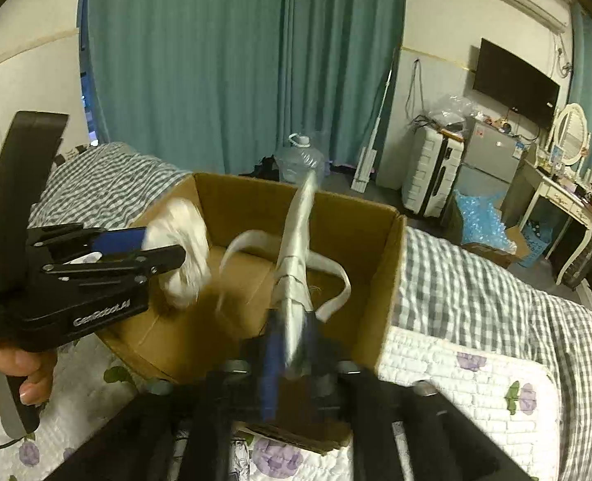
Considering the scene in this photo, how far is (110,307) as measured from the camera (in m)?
0.095

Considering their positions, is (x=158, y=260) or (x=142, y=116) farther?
(x=142, y=116)

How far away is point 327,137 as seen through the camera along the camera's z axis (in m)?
2.007

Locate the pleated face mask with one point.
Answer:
[296, 255]

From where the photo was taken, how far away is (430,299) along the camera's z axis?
0.921 feet

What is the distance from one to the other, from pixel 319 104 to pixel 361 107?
342mm

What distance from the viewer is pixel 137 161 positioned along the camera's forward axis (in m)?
0.548

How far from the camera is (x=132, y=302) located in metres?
0.108

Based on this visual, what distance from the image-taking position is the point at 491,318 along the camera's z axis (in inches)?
10.30

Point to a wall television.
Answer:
(516, 83)

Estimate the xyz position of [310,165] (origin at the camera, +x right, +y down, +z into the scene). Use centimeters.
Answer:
(8.8, -45.1, 147.2)

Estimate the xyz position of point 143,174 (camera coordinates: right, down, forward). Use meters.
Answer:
(-0.347, -0.156, 0.492)

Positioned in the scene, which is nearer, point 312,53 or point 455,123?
point 455,123

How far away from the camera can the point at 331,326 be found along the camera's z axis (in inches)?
9.66

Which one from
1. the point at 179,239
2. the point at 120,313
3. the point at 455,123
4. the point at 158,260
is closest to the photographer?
the point at 120,313

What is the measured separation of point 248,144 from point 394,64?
127.7 cm

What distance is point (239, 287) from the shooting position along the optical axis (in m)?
0.279

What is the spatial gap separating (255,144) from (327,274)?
177.6 centimetres

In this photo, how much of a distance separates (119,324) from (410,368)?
296mm
